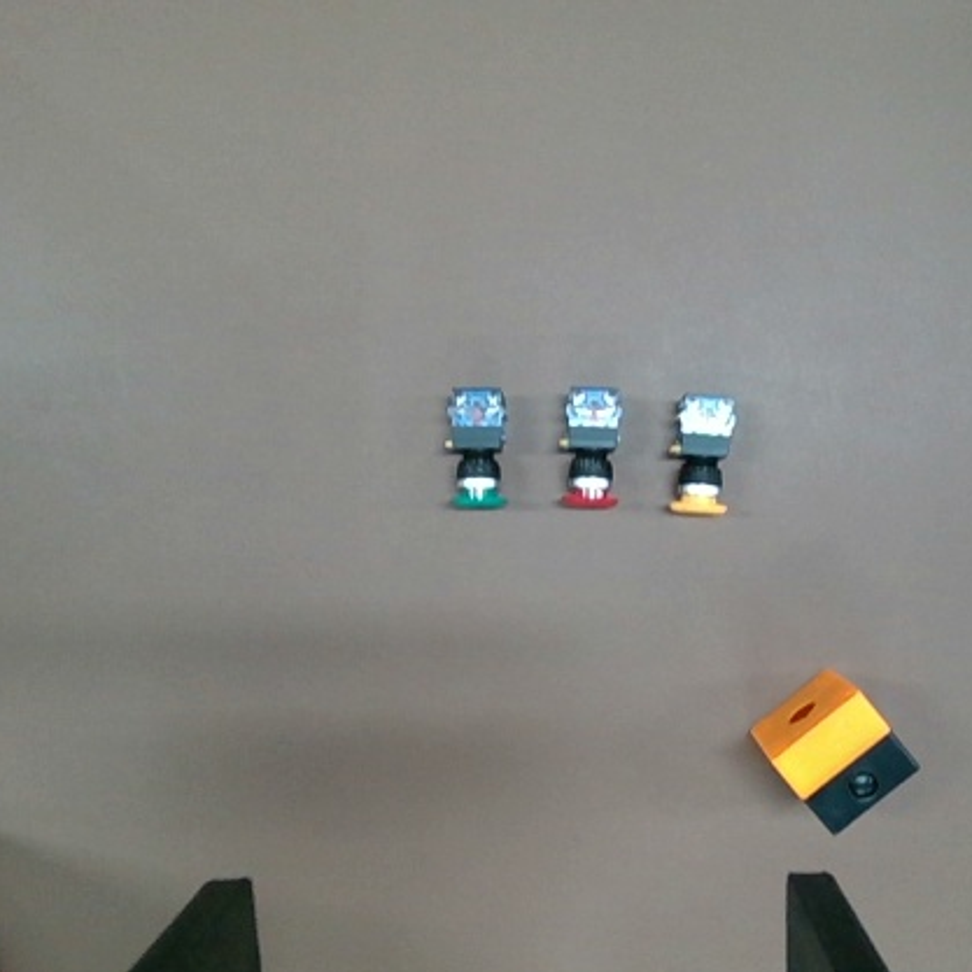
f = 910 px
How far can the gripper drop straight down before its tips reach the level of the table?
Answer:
18.5 inches
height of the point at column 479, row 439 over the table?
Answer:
1.0 inches
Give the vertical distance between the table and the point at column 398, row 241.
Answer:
0.0 inches
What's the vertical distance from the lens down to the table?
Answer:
24.7 inches
